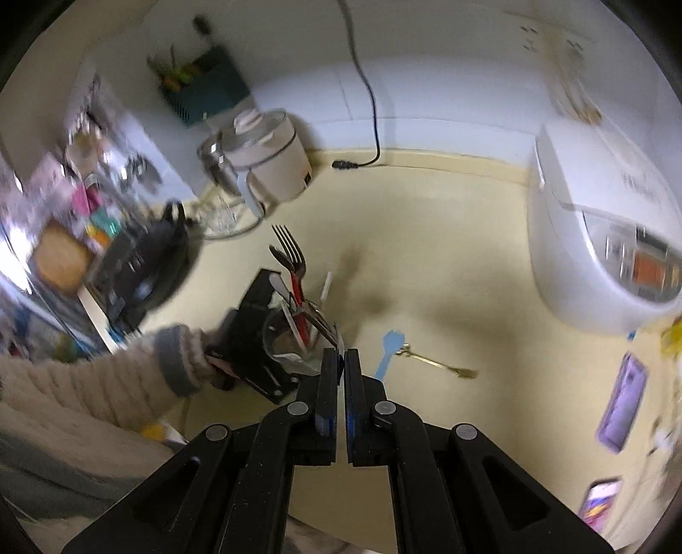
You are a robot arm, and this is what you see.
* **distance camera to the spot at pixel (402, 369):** 324 mm
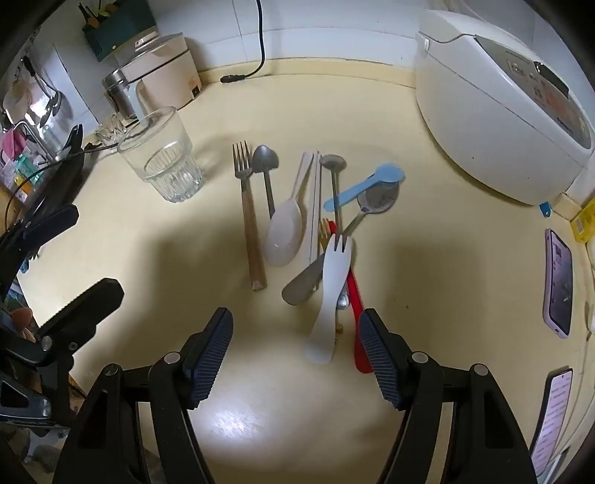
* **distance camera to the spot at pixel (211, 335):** 86 mm
